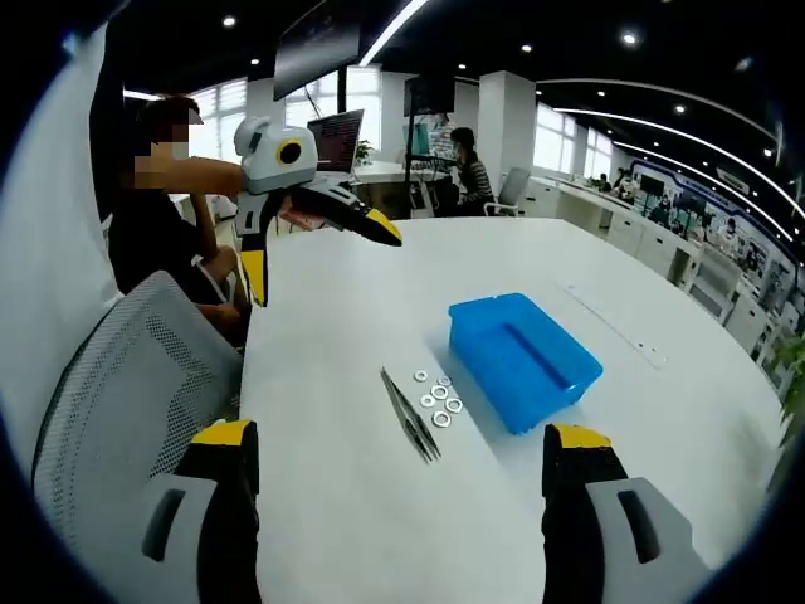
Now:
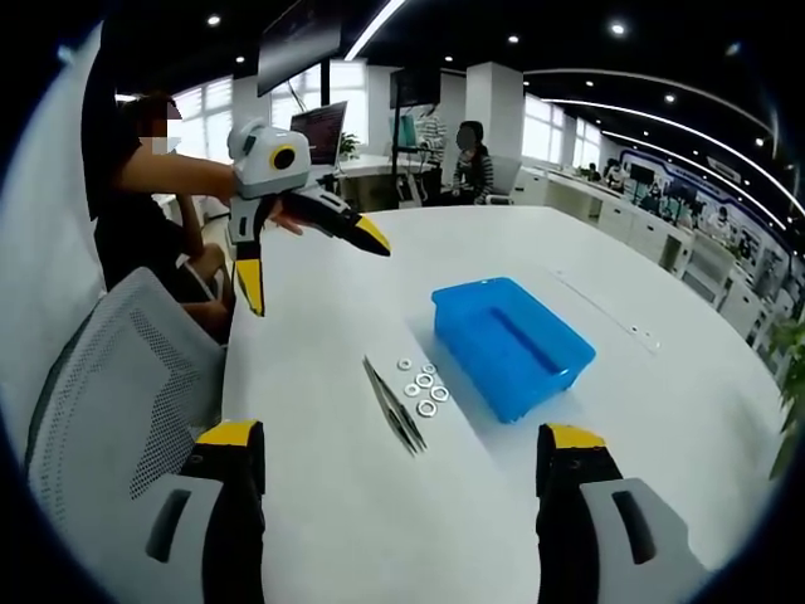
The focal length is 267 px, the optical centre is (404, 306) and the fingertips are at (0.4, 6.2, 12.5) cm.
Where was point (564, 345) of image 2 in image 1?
[573, 360]
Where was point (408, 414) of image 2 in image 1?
[423, 424]
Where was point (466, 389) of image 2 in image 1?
[479, 401]
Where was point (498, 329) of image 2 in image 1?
[511, 344]
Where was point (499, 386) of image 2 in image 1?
[511, 399]
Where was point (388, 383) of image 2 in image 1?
[405, 394]
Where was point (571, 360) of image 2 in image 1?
[579, 376]
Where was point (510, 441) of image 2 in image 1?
[519, 451]
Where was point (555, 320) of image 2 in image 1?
[566, 336]
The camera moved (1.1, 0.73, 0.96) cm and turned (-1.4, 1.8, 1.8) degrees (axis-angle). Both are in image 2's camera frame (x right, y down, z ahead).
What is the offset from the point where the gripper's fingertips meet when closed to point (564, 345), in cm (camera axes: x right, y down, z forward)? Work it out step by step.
In image 1: (573, 360)
Lens distortion: too large to triangulate
Depth ≈ 26.4 cm
Right of the camera ≈ 18.3 cm
Down from the camera ≈ 4.4 cm
From the fingertips = (right, down, depth) - fingertips = (18.3, 4.4, 26.4) - (0.4, 6.2, 12.5) = (17.9, -1.8, 13.9) cm
Between the fingers? no
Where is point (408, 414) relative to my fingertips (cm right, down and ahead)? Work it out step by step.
In image 1: (423, 424)
Lens distortion: too large to triangulate
Depth ≈ 23.5 cm
Right of the camera ≈ 0.4 cm
Down from the camera ≈ 10.0 cm
From the fingertips = (right, down, depth) - fingertips = (0.4, 10.0, 23.5) - (0.4, 6.2, 12.5) = (0.0, 3.8, 11.0) cm
Between the fingers? no
